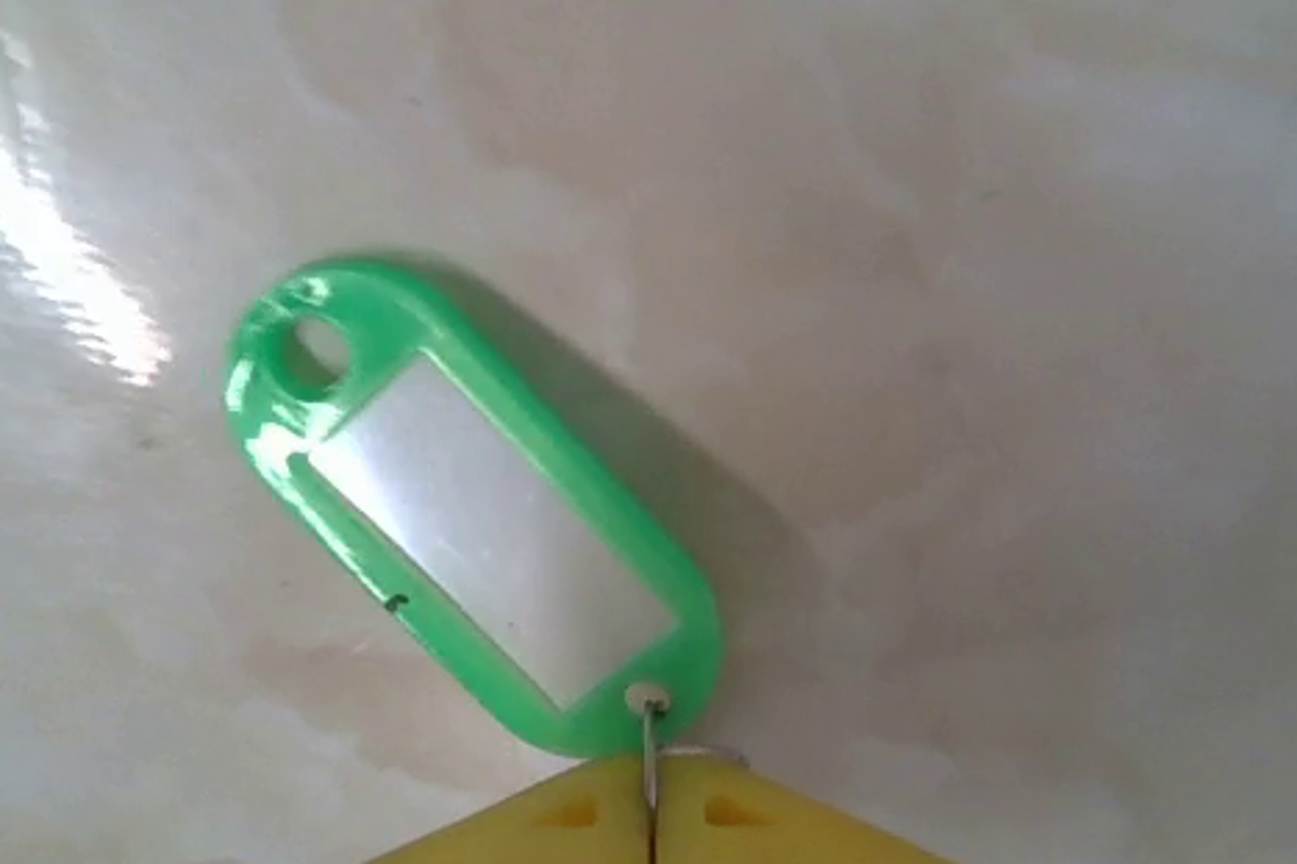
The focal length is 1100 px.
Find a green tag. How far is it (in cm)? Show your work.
Pixel: (431, 470)
Opposite edges: (268, 297), (677, 732)
Size in the image = √((677 − 268)² + (732 − 297)²) = 597 px
True size ≈ 5.4 cm
Distance = focal length × true size ÷ size in the image = 1100 × 5.4 ÷ 597 = 9.9 cm
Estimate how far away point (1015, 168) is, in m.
0.085
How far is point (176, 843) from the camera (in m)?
0.111
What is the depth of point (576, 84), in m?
0.081
